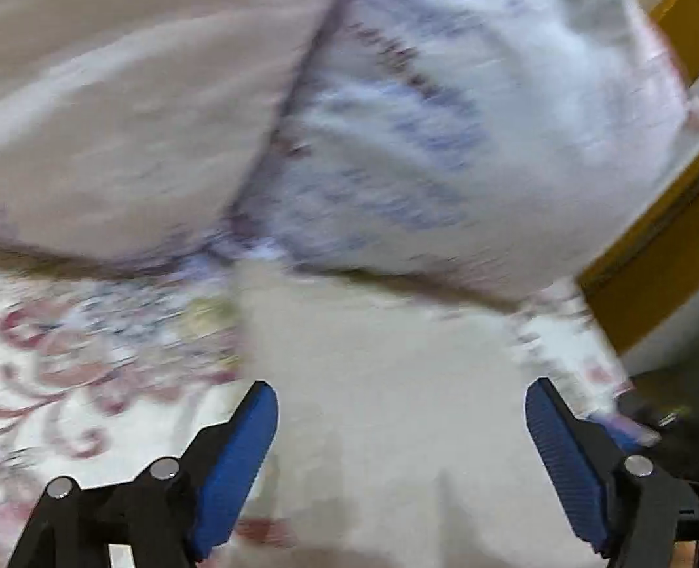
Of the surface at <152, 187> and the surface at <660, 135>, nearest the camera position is the surface at <152, 187>.
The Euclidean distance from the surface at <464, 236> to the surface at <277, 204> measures 0.160 meters.
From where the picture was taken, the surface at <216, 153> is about 0.217 meters away.
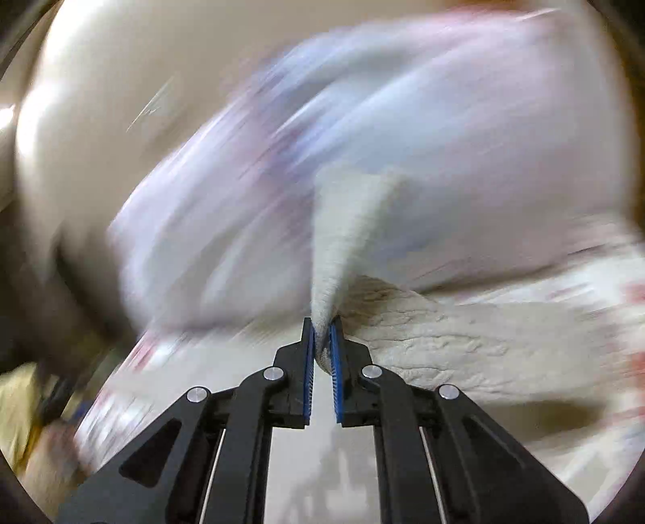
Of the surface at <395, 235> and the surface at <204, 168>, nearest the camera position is the surface at <395, 235>.
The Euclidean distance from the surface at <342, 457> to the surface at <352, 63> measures 0.426 meters.
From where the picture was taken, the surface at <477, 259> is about 0.253 meters away.
